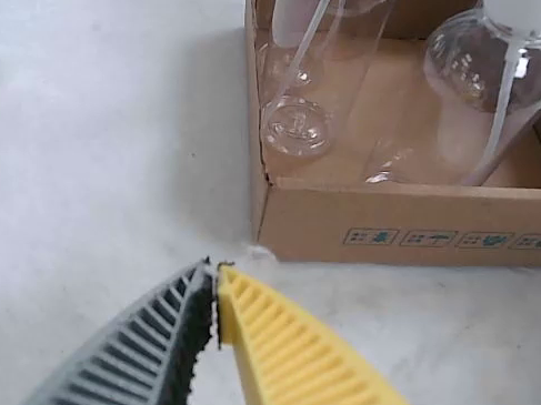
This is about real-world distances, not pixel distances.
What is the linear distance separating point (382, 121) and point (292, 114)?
0.225 feet

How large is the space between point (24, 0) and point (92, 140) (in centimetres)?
15.4

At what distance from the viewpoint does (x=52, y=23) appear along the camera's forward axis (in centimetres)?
35.7

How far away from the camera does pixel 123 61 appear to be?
34.0cm

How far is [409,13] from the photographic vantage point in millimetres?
362

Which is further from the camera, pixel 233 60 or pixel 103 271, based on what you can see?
pixel 233 60

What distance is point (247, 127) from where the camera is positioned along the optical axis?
321 mm

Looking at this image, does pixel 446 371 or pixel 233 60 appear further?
pixel 233 60

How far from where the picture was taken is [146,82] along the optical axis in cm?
33.1

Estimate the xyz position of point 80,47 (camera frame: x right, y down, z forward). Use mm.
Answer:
(-133, -109, 344)

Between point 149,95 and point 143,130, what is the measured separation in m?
0.030

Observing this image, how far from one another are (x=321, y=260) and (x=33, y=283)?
5.86 inches

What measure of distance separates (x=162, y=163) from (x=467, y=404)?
20.2 centimetres

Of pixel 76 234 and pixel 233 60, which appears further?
pixel 233 60

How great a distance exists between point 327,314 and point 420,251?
0.061m

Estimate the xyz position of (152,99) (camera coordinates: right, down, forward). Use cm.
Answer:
(-7.7, -6.7, 32.3)

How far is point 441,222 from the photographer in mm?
249

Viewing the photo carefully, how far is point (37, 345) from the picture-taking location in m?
0.230

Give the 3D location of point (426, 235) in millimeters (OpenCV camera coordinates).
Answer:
(79, 17, 258)

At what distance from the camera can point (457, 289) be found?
0.903 ft

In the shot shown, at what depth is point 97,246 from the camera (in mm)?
259
